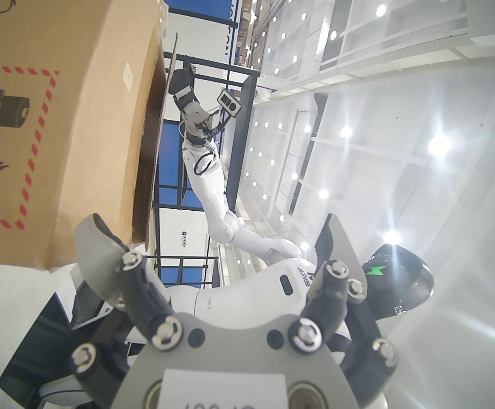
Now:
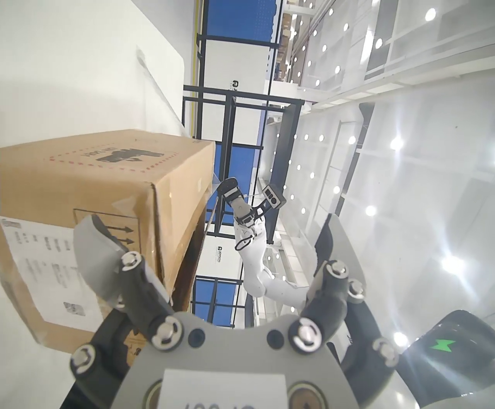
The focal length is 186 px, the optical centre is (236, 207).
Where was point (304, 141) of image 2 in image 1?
[265, 129]
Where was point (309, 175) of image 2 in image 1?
[270, 162]
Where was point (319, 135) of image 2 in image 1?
[278, 123]
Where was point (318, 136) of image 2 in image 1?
[277, 124]
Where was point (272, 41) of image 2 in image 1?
[231, 19]
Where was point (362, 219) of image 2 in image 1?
[317, 201]
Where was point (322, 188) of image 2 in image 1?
[282, 173]
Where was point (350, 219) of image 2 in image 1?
[306, 202]
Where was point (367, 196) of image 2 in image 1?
[321, 180]
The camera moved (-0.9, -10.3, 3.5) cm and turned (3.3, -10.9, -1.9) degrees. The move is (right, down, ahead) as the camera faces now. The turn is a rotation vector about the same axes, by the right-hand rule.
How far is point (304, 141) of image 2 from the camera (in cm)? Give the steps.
Match in image 1: (265, 129)
Lens distortion: small
Corrected for the turn = (265, 129) rotated by (-3.3, 10.9, 1.9) degrees = (304, 139)
Parallax in y = 139 - 141 = -2 px, too small to triangulate
Estimated depth ≈ 730.2 cm
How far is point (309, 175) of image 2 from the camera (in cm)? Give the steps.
Match in image 1: (270, 162)
Lens distortion: small
Corrected for the turn = (270, 162) rotated by (-3.3, 10.9, 1.9) degrees = (309, 173)
Parallax in y = 173 - 175 = -2 px, too small to triangulate
Estimated depth ≈ 722.4 cm
